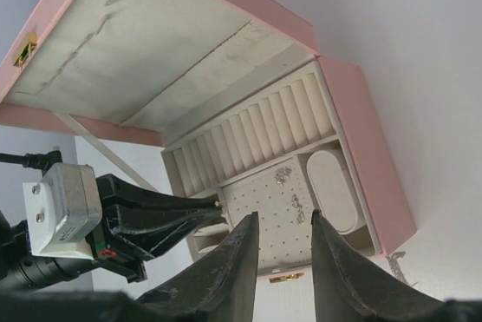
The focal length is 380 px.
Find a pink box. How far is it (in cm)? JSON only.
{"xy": [164, 54], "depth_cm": 29.4}
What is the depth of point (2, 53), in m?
0.658
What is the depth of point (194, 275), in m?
0.087
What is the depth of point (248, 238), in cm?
11.6
